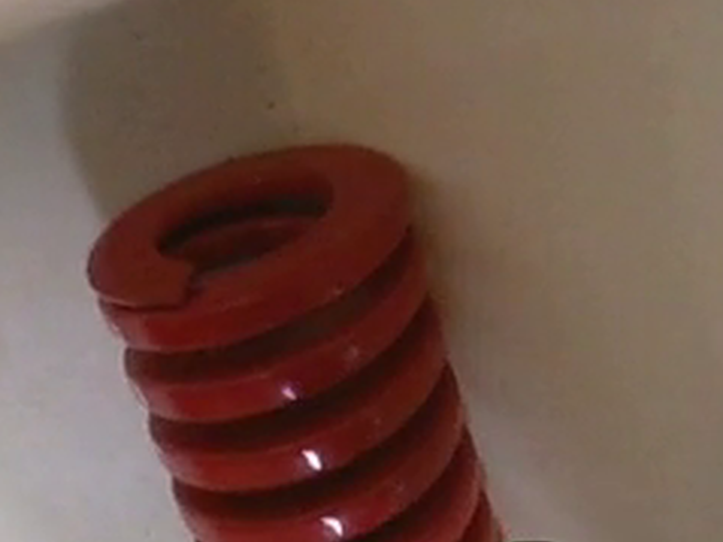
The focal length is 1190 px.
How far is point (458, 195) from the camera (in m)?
0.102
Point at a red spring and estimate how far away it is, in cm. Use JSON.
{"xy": [264, 301], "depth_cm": 9.6}
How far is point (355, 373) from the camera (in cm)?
10.0
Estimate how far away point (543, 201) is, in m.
0.090
